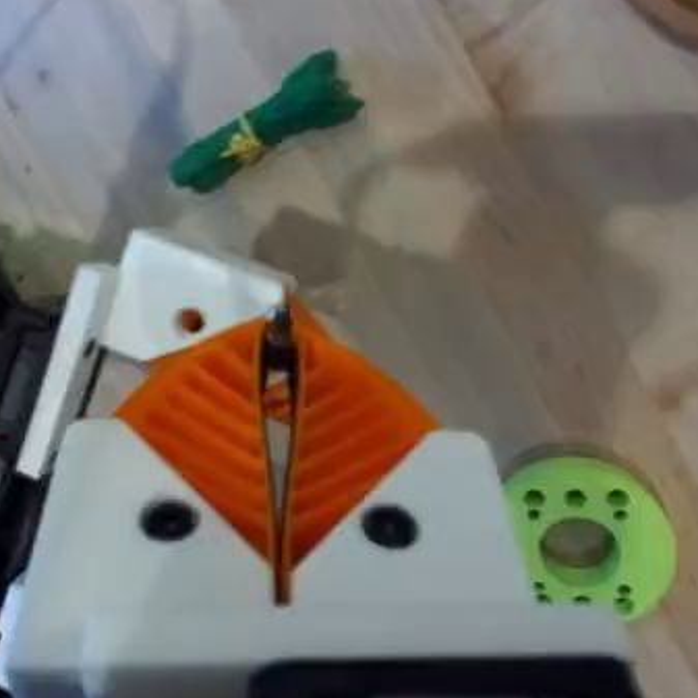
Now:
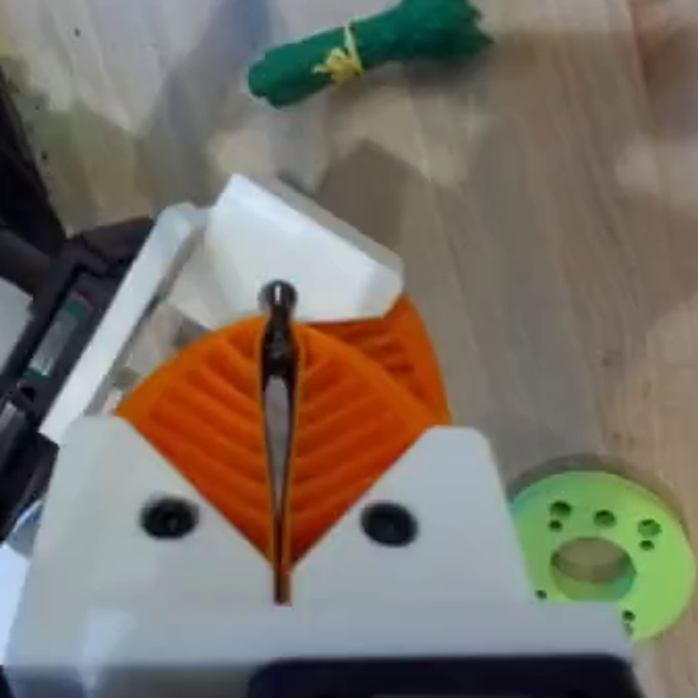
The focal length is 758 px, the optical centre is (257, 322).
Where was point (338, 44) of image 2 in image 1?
[236, 130]
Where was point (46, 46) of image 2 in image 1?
[4, 187]
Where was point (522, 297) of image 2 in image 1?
[448, 311]
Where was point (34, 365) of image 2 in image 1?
[3, 414]
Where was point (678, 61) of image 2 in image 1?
[518, 84]
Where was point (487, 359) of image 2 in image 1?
[433, 374]
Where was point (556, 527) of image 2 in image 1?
[534, 515]
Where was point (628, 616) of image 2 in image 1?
[624, 590]
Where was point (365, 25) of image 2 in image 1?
[256, 111]
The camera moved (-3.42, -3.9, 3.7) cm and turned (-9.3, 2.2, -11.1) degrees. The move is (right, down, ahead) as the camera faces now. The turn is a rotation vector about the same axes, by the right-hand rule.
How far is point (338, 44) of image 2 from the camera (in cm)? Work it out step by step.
Match in image 1: (236, 130)
Lens distortion: small
Without the rotation = (236, 130) rotated by (9.3, -2.2, 11.1) degrees = (257, -11)
Parallax in x = 257 − 338 = -81 px
Pixels from centre = 257 − 257 = 0 px
Depth = (focal length × move right − pixels from centre × move ahead) ÷ parallax = (758 × (-3.42) − 0 × 3.7) ÷ (-81) = (-2592.36 − 0) ÷ (-81) = -2592.36 ÷ (-81) = 32.0 cm
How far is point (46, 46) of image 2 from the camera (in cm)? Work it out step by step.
Match in image 1: (4, 187)
Lens distortion: small
Without the rotation = (4, 187) rotated by (9.3, -2.2, 11.1) degrees = (3, 0)
Parallax in y = 0 − 46 = -46 px
Pixels from centre = 0 − 322 = -322 px
Depth = (focal length × move down − pixels from centre × move ahead) ÷ parallax = (758 × (-3.9) − (-322) × 3.7) ÷ (-46) = (-2956.2 − (-1191.4)) ÷ (-46) = -1764.8 ÷ (-46) = 38.4 cm
